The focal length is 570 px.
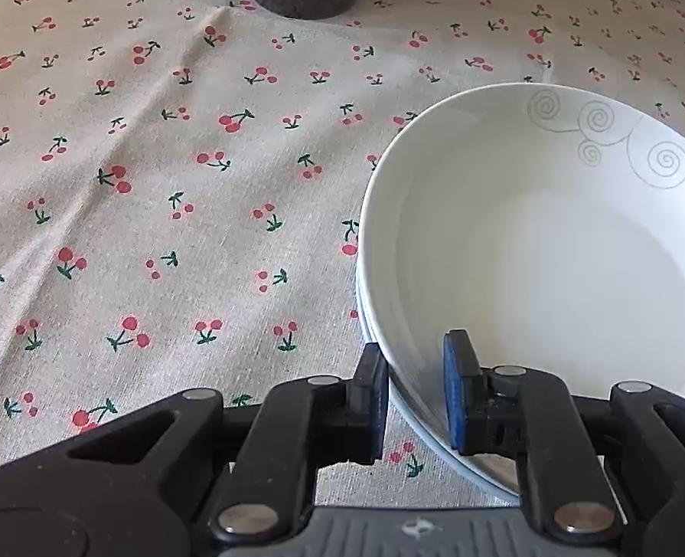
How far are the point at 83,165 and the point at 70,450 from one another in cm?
19.8

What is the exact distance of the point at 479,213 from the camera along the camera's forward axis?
20.4 centimetres

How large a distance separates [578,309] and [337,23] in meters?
0.233

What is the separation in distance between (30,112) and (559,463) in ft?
0.957

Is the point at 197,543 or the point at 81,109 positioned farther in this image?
the point at 81,109

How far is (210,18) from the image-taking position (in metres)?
0.304

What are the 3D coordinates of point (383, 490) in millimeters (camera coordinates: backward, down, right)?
(-191, 75, 13)

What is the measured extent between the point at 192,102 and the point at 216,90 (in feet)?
0.050

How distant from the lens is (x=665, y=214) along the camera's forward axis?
209 mm

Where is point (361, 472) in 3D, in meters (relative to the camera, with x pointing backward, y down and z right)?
(-0.194, 0.068, 0.005)

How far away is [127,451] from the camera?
8.3cm

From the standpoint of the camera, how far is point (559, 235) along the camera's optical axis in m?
0.208

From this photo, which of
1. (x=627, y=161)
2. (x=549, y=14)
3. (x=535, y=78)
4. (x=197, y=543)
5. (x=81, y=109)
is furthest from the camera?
(x=549, y=14)

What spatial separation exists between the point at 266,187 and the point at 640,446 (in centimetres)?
20.3

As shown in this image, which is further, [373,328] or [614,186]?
[614,186]

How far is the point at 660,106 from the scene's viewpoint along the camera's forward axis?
0.335 m

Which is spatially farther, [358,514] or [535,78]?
[535,78]

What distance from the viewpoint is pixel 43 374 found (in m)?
0.195

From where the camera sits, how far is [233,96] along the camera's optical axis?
282mm

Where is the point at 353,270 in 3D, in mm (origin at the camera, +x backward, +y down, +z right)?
(-236, -3, 5)

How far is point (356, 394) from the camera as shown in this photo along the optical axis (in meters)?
0.109

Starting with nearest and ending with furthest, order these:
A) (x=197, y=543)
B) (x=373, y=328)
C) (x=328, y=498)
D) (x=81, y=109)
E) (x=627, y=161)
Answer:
(x=197, y=543)
(x=373, y=328)
(x=328, y=498)
(x=627, y=161)
(x=81, y=109)

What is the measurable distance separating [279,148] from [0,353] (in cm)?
15.6
